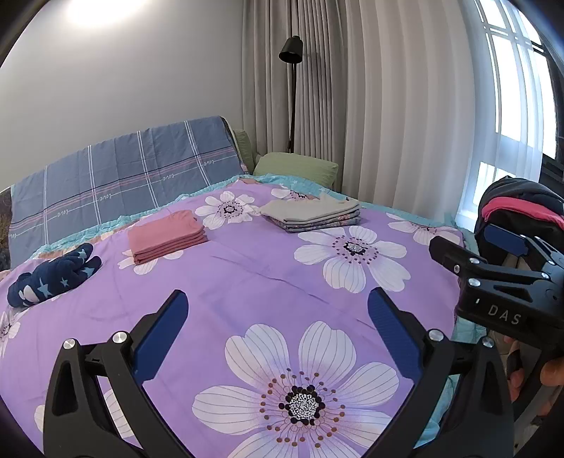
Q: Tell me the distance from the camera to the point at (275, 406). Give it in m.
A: 0.182
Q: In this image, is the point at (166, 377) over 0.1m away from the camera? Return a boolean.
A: True
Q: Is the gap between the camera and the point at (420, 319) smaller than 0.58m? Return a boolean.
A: True
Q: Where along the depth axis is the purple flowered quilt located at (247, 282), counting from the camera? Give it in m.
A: 0.354
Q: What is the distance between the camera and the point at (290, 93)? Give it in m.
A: 1.171
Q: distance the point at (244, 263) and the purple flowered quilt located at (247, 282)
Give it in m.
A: 0.051
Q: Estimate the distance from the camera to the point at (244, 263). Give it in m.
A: 0.397
